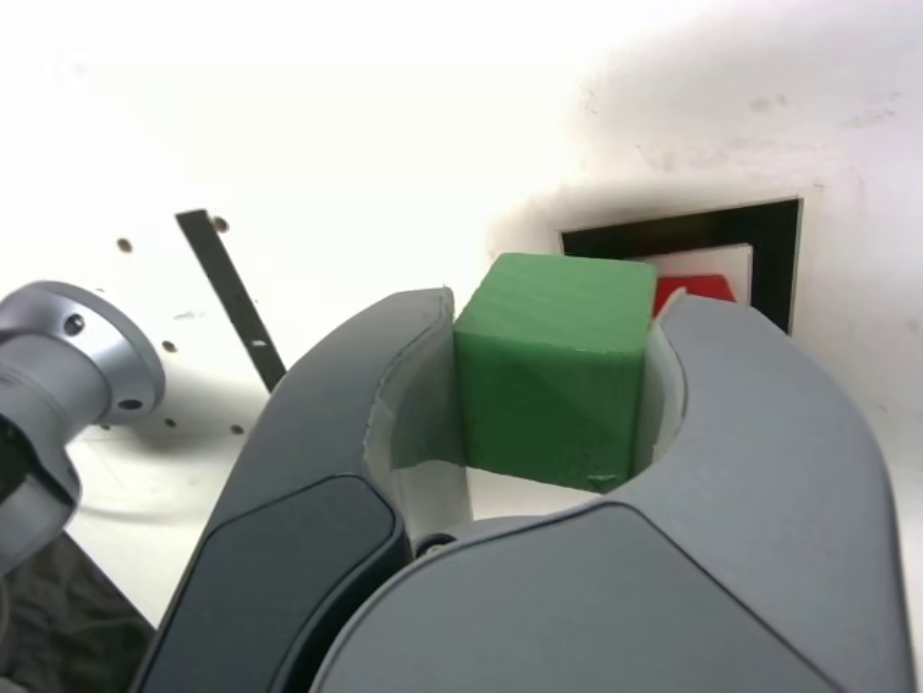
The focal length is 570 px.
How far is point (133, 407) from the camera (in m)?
0.36
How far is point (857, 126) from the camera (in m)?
0.21
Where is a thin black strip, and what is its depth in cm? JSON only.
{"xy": [196, 227], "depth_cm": 28.9}
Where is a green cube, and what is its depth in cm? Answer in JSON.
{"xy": [553, 328], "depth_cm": 11.2}
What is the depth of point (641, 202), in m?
0.24
